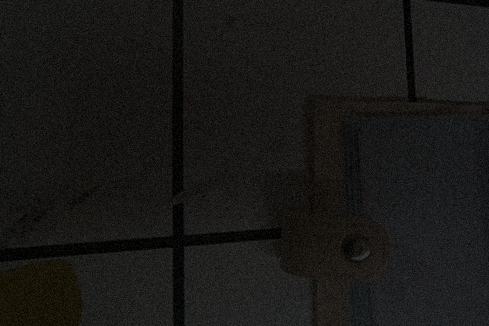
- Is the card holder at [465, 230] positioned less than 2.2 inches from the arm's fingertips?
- Nope
